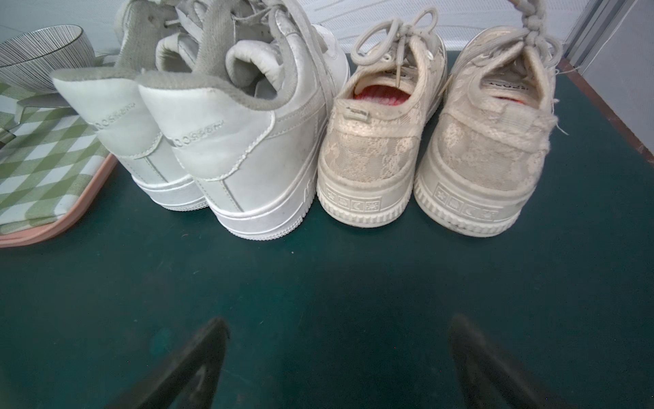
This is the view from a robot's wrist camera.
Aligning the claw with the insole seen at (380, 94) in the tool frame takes 3.7 cm to the right and 7.8 cm up.
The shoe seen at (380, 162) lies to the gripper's right.
